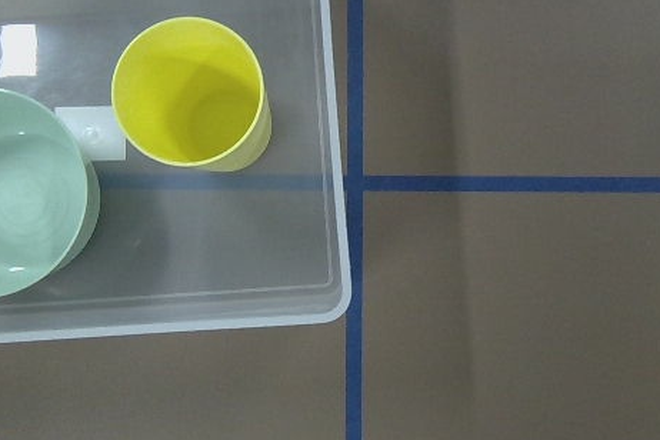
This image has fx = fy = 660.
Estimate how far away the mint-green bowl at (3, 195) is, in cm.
37.4
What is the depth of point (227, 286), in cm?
40.1
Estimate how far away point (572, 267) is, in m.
0.404
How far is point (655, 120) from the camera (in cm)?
40.8
